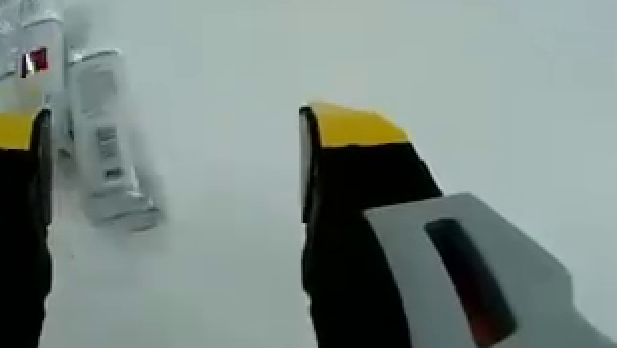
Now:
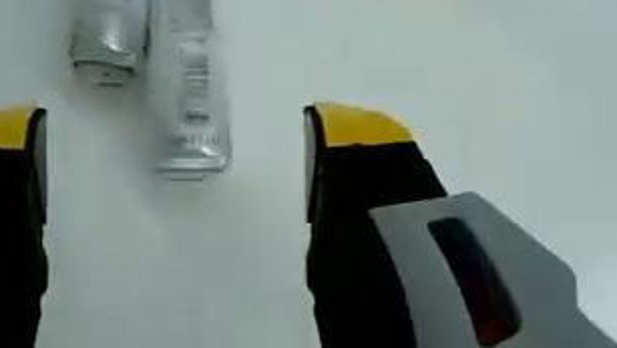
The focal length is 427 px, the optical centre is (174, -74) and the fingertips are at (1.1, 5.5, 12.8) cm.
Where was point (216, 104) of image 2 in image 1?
[130, 160]
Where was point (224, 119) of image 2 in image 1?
[139, 168]
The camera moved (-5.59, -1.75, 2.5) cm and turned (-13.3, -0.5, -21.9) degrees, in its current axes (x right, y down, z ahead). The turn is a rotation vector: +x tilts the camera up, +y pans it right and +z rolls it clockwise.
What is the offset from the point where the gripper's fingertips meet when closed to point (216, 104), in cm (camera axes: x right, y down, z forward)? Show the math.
Same point in image 1: (130, 160)
Lens distortion: too large to triangulate
Estimated depth ≈ 13.6 cm
Right of the camera ≈ 1.4 cm
Down from the camera ≈ 6.1 cm
From the fingertips = (right, down, depth) - fingertips = (1.4, 6.1, 13.6) - (1.1, 5.5, 12.8) = (0.3, 0.6, 0.8) cm
Between the fingers? maybe
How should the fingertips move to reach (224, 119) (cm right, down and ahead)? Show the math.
Same point in image 1: (139, 168)
Lens distortion: too large to triangulate
Estimated depth ≈ 13.4 cm
Right of the camera ≈ 1.7 cm
Down from the camera ≈ 6.6 cm
From the fingertips = (right, down, depth) - fingertips = (1.7, 6.6, 13.4) - (1.1, 5.5, 12.8) = (0.6, 1.1, 0.6) cm
Between the fingers? maybe
